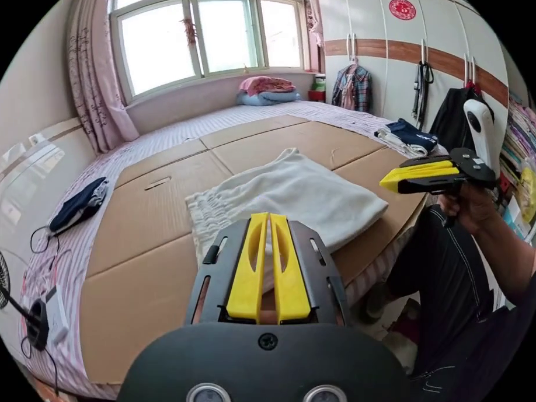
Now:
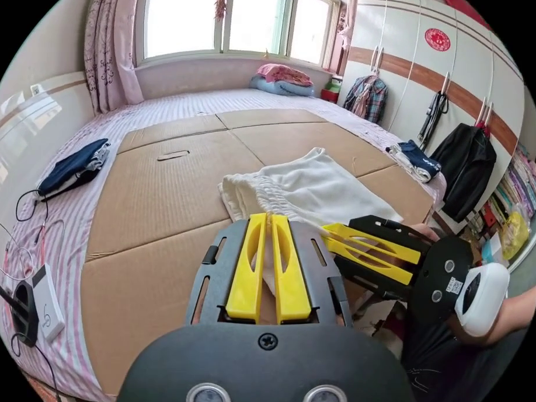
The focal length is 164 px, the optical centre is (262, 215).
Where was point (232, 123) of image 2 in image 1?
[213, 143]
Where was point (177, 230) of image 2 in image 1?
[152, 248]
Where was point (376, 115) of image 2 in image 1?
[365, 104]
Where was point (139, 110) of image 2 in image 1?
[135, 146]
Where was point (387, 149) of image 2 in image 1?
[376, 134]
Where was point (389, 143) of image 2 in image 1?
[377, 128]
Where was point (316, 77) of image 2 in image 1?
[300, 80]
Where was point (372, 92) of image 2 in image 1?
[356, 81]
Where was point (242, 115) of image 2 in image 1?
[223, 134]
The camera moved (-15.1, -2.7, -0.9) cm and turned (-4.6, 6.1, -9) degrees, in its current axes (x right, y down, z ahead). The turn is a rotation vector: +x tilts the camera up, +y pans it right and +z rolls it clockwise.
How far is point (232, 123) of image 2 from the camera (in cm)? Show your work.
Match in image 1: (213, 143)
Lens distortion: too large to triangulate
Depth by eye ≈ 90.0 cm
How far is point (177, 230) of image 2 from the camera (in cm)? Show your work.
Match in image 1: (152, 248)
Lens distortion: too large to triangulate
Depth by eye ≈ 37.8 cm
